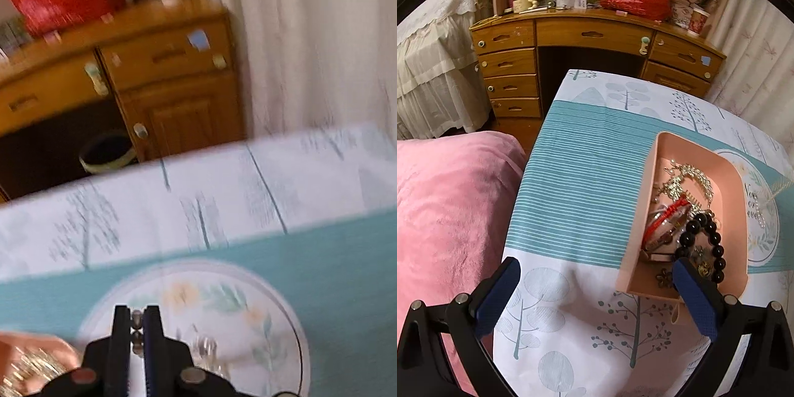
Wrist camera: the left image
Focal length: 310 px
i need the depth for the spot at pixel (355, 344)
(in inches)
8.5
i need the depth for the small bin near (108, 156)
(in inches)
46.6
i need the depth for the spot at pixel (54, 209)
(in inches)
14.4
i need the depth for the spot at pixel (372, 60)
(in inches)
14.9
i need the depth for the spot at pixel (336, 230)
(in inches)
11.6
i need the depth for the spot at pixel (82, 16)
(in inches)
29.8
